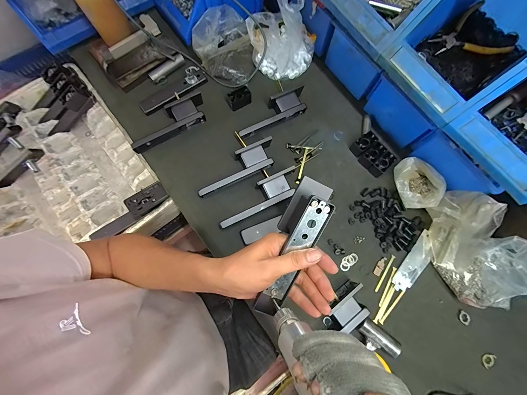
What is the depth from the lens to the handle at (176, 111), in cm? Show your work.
Opposite edges: (131, 146), (202, 111)
Real span across the line of sight ≈ 17.6 cm
Span in the image = √((202 - 131)² + (146 - 111)²) = 79 px
Focal length ≈ 240 px
Distance from the camera = focal length × real span / span in the image = 240 × 17.6 / 79 = 53.5 cm
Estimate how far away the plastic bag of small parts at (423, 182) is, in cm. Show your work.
Opposite edges: (394, 182), (446, 182)
Real span across the line of sight ≈ 10.6 cm
Span in the image = 446 - 394 = 52 px
Distance from the camera = focal length × real span / span in the image = 240 × 10.6 / 52 = 48.9 cm
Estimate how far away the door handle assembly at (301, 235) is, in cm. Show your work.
Opposite edges: (324, 185), (255, 310)
Real span across the line of sight ≈ 18.6 cm
Span in the image = √((324 - 255)² + (310 - 185)²) = 143 px
Distance from the camera = focal length × real span / span in the image = 240 × 18.6 / 143 = 31.2 cm
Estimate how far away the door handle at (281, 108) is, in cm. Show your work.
Opposite edges: (237, 133), (305, 103)
Real span across the line of sight ≈ 16.8 cm
Span in the image = √((305 - 237)² + (133 - 103)²) = 74 px
Distance from the camera = focal length × real span / span in the image = 240 × 16.8 / 74 = 54.5 cm
